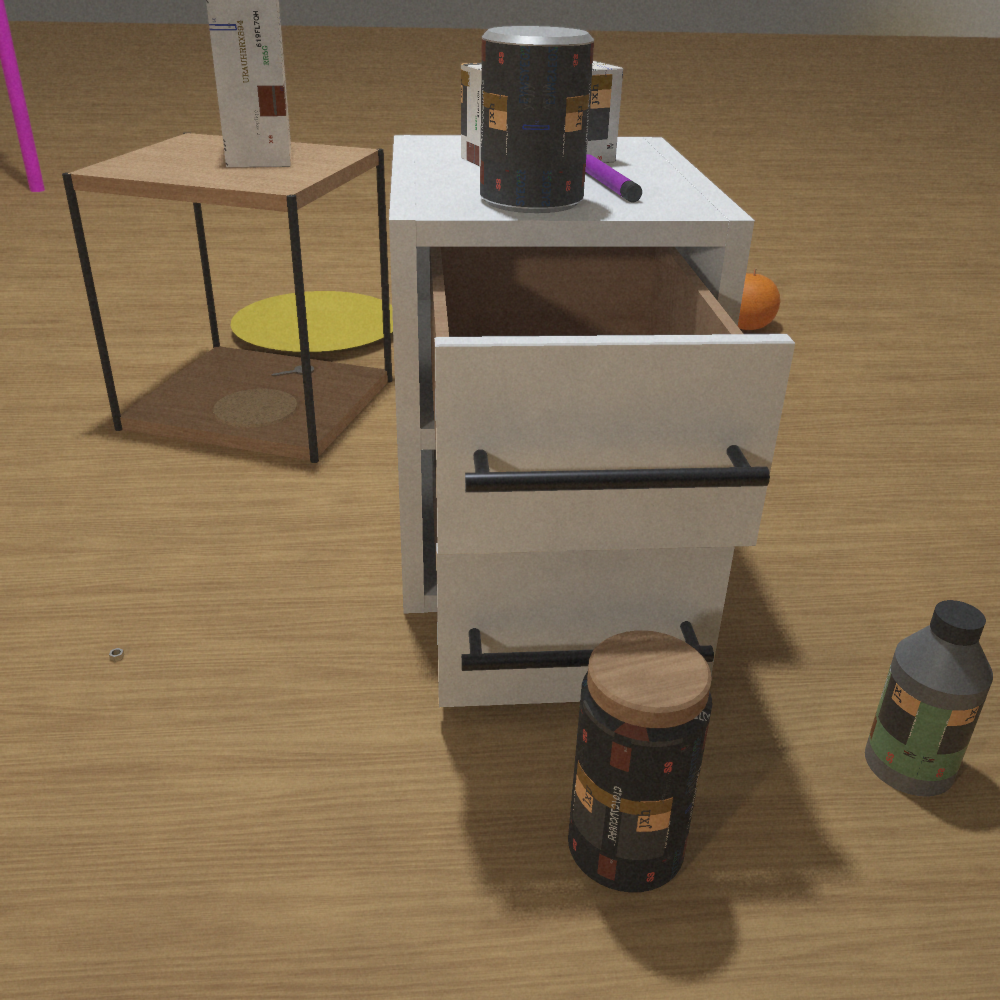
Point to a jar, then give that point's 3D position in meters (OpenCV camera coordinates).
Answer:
(638,759), at (0.075, 0.140, 0.519)

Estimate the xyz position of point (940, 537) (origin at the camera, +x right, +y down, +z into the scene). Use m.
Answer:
(0.425, 0.036, 0.929)

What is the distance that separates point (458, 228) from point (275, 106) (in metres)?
0.415

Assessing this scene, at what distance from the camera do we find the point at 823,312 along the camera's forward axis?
4.777ft

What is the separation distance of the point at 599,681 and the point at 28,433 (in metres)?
0.812

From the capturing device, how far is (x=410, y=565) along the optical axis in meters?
0.785

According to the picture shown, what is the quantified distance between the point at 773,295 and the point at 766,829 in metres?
0.898

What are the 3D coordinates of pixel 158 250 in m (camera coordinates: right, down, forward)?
(-0.581, -0.425, 1.640)

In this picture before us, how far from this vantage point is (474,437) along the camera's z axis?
53.9 centimetres

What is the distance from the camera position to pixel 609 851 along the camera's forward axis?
563mm

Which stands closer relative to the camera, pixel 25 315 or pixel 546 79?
pixel 546 79

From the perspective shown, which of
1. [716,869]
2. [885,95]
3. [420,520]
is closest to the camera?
[716,869]

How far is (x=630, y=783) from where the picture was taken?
1.738 ft

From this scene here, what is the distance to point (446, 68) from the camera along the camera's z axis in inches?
142.54

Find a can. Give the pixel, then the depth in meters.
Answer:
[534, 117], 0.627 meters

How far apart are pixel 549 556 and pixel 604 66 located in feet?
1.358

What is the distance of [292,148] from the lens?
3.467ft

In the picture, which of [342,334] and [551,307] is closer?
[551,307]

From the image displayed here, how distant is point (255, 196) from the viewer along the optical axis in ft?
2.932
